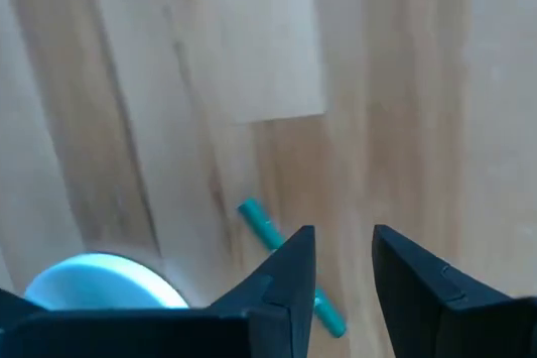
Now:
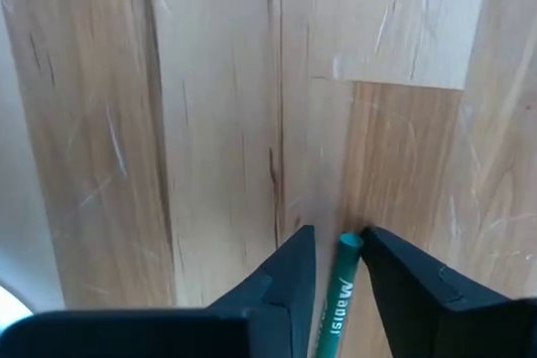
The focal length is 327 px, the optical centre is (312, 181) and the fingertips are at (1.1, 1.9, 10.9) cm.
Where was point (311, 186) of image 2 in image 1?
[242, 198]
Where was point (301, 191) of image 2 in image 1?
[236, 202]
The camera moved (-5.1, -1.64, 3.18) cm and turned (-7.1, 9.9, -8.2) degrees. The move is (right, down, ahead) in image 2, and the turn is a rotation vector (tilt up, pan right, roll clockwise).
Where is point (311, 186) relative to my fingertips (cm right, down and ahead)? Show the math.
Match in image 1: (242, 198)
Lens distortion: small
Corrected for the turn = (242, 198) rotated by (7.1, -9.9, 8.2) degrees = (181, 142)
Shift in x = 181 - 311 = -130 px
Pixels from centre = 181 - 312 = -131 px
Depth = (focal length * move right - pixels from centre * move ahead) / shift = (327 * (-5.1) - (-131) * 3.18) / (-130) = (-1667.7 - (-416.58)) / (-130) = -1251.12 / (-130) = 9.6 cm
Right of the camera = (x - centre x) * depth / focal length = (311 - 312) * 9.6 / 327 = 0.0 cm
Down from the camera = (y - centre y) * depth / focal length = (186 - 181) * 9.6 / 327 = 0.1 cm
From the fingertips = (right, down, depth) - fingertips = (0.0, 0.1, 9.6) - (1.1, 1.9, 10.9) = (-1.1, -1.8, -1.3) cm
If I closed now, would that point be between the fingertips? no
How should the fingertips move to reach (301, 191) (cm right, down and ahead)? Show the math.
Match in image 1: (236, 202)
Lens distortion: small
Corrected for the turn = (236, 202) rotated by (7.1, -9.9, 8.2) degrees = (174, 146)
Shift in x = 174 - 301 = -127 px
Pixels from centre = 174 - 312 = -138 px
Depth = (focal length * move right - pixels from centre * move ahead) / shift = (327 * (-5.1) - (-138) * 3.18) / (-127) = (-1667.7 - (-438.84)) / (-127) = -1228.86 / (-127) = 9.7 cm
Right of the camera = (x - centre x) * depth / focal length = (301 - 312) * 9.7 / 327 = -0.3 cm
Down from the camera = (y - centre y) * depth / focal length = (191 - 181) * 9.7 / 327 = 0.3 cm
From the fingertips = (right, down, depth) - fingertips = (-0.3, 0.3, 9.7) - (1.1, 1.9, 10.9) = (-1.4, -1.6, -1.2) cm
If I closed now, would that point be between the fingertips? no
